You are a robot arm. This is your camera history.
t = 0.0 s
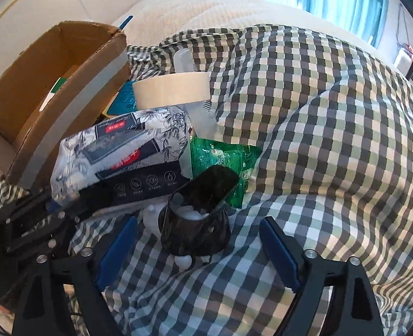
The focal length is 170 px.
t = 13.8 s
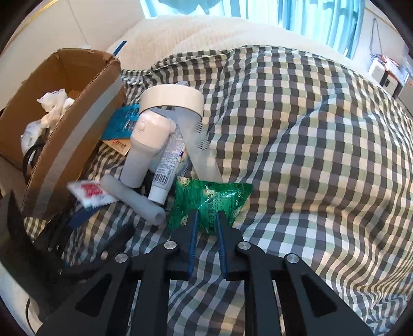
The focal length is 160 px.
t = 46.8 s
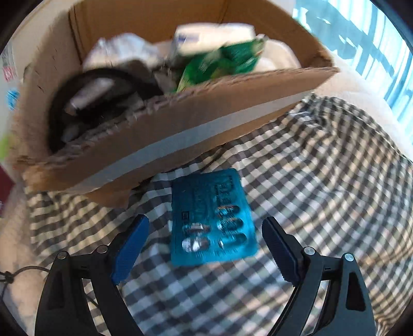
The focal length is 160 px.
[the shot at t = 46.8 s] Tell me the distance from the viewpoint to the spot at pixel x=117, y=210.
13.8cm

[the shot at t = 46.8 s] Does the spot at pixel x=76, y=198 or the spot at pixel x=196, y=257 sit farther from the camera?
the spot at pixel x=76, y=198

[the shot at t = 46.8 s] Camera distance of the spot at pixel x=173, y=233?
12.3cm

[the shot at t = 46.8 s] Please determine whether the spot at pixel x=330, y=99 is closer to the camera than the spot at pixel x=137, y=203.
no

